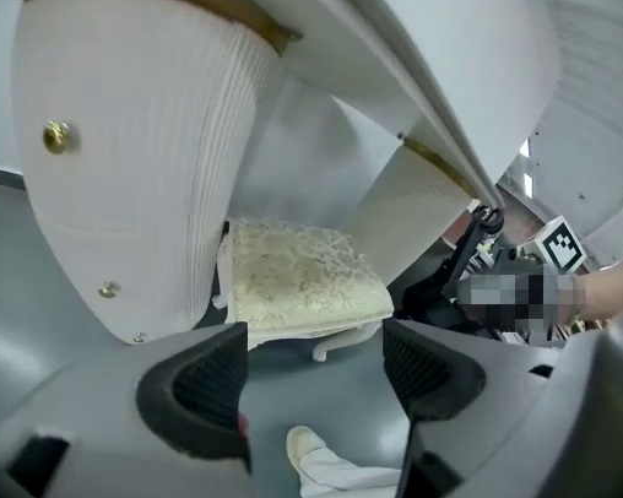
Give the depth of the surface at <263, 355> relative to the camera. Tell me briefly. -> I'd estimate 23.4 in.
Can you tell how far the surface at <155, 157> is from the camera? Tell me briefly. -> Its depth is about 5.5 in.
Find the distance between the surface at <372, 118> and the camera. Tell me briefly. -> The depth is 20.3 in.
Depth ordering question: the surface at <308, 313> in front of the surface at <180, 201> relative to the camera? -> nope
Looking at this photo, what's the depth of the surface at <370, 298>? Tell me briefly. -> Looks like 14.2 in.
Guess how far the surface at <182, 160> is from the lens. Tell me briefly. -> The camera is 6.5 in from the surface at <182, 160>.
How far is the surface at <180, 201> to the surface at <372, 118>? Tell me briefly. -> About 24.3 in apart.
